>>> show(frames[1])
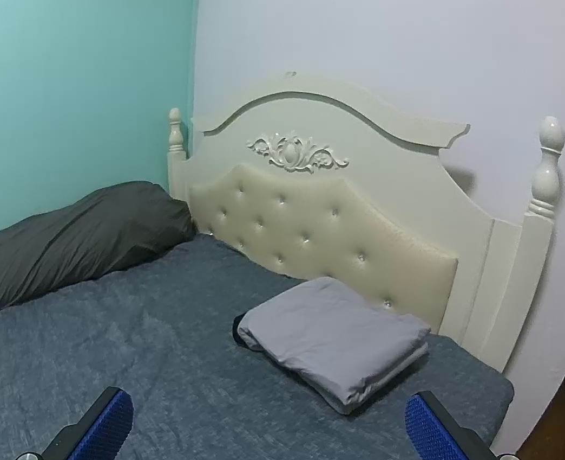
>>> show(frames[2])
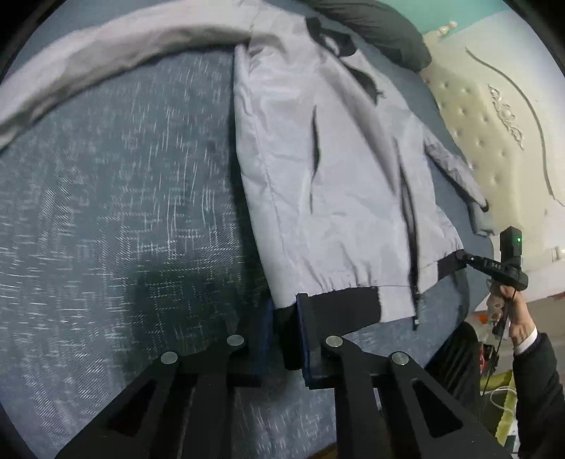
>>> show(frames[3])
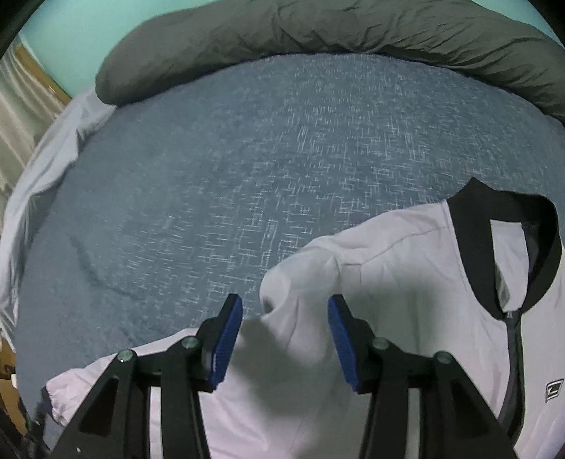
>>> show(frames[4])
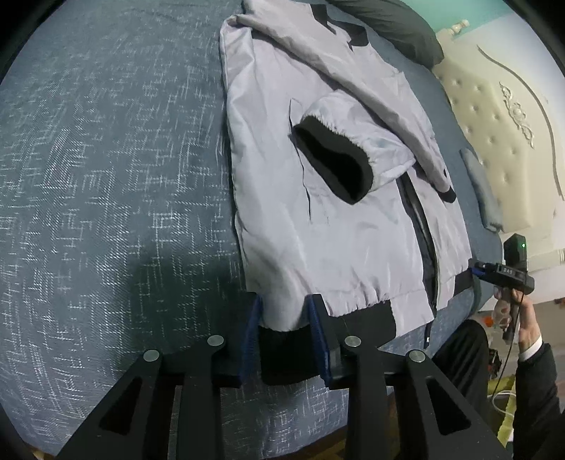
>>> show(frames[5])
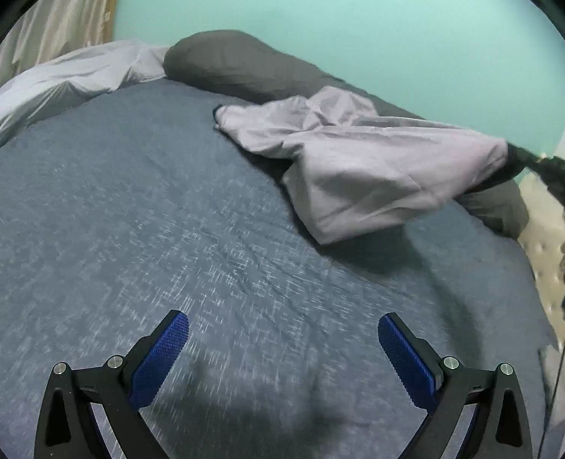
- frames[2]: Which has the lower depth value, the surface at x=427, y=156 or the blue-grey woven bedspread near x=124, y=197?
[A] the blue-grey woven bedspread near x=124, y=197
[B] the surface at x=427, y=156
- A
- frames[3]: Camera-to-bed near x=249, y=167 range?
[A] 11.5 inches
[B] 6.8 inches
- A
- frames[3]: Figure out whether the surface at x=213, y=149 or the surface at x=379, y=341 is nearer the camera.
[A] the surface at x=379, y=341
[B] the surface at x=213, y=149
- A
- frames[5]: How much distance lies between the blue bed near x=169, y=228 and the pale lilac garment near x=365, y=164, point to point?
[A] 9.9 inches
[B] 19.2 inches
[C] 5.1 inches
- A
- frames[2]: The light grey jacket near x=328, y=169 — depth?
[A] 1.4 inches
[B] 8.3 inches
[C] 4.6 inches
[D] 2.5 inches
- B
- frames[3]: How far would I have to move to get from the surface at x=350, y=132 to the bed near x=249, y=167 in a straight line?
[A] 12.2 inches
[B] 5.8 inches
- B
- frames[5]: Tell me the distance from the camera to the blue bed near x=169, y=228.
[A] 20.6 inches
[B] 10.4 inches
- B
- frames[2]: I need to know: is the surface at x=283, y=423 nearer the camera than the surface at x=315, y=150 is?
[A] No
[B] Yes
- B
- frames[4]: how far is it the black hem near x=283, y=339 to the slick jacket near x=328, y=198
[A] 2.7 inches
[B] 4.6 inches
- B
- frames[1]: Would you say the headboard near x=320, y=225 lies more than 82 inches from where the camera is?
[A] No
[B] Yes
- A
